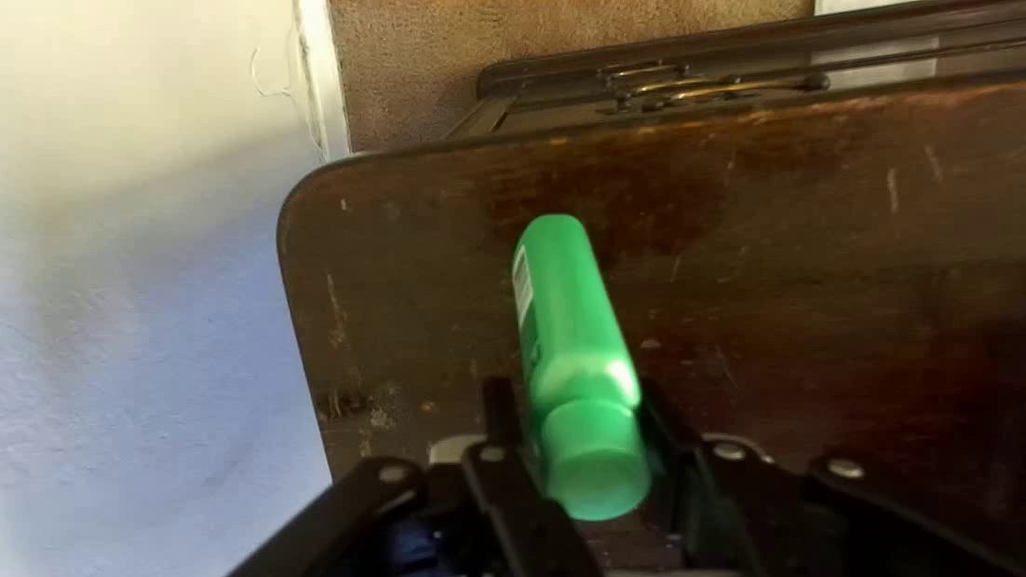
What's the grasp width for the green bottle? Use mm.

25

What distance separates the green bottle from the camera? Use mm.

166

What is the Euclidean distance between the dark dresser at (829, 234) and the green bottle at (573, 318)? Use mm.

96

